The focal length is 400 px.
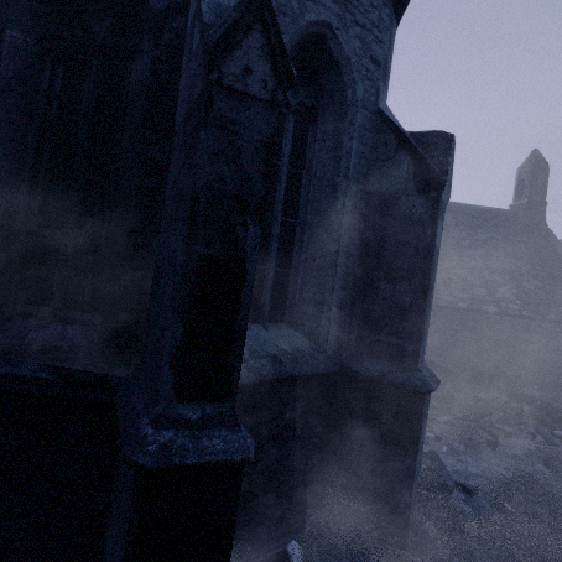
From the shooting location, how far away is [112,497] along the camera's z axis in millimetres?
3284

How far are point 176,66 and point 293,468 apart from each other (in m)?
4.48

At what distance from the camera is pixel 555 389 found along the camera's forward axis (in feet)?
45.4

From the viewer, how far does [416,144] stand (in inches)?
203

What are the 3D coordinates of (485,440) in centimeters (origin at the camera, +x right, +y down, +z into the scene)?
(484, 373, 922)

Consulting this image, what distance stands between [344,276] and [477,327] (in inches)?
609

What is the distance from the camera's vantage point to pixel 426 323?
16.7ft

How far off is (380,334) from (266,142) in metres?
3.26

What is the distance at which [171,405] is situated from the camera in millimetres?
2597

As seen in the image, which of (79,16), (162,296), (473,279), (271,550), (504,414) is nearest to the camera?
(162,296)

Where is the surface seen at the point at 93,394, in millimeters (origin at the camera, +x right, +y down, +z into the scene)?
(-1527, 921, 3395)

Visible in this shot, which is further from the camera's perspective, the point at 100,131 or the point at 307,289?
the point at 307,289

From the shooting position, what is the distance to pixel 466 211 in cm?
2367

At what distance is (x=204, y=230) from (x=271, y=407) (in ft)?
8.19

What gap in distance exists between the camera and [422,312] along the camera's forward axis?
491cm

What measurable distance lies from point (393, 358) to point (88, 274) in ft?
12.0

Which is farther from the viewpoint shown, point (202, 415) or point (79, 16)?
point (79, 16)

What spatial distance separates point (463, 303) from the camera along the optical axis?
17952 millimetres

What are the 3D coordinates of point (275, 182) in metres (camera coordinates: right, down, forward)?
(-0.06, -1.23, 4.87)

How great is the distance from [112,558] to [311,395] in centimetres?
252

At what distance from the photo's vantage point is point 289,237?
516 centimetres

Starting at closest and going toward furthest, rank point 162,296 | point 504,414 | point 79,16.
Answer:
point 162,296
point 79,16
point 504,414

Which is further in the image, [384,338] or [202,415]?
[384,338]
